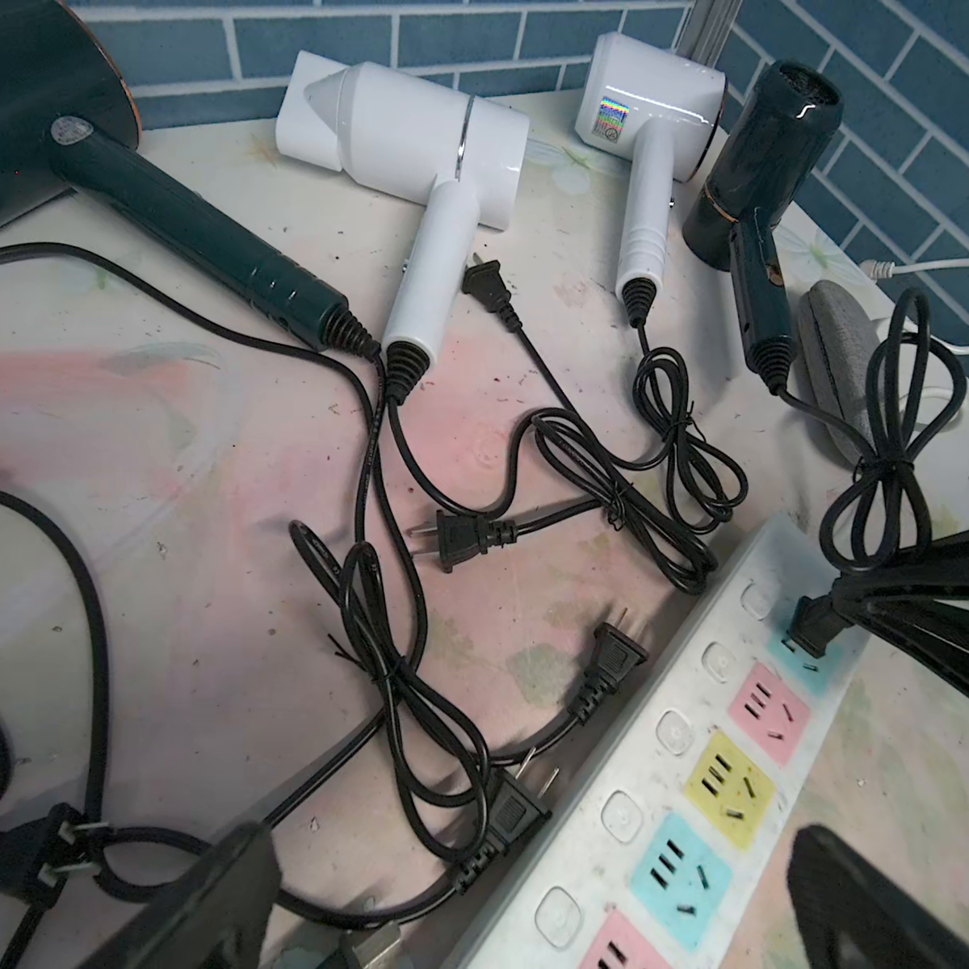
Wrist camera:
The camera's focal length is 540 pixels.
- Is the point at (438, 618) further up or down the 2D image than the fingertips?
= up
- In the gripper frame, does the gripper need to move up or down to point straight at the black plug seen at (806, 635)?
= down
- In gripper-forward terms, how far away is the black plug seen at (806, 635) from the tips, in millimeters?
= 149
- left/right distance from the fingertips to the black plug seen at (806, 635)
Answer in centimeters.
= 13.2 right
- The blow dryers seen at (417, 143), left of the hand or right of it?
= left
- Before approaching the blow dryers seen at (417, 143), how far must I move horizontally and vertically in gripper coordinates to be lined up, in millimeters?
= 72 left; 131 up
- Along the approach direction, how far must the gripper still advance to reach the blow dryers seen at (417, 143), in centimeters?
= 33.4
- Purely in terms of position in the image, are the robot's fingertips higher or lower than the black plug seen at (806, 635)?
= lower
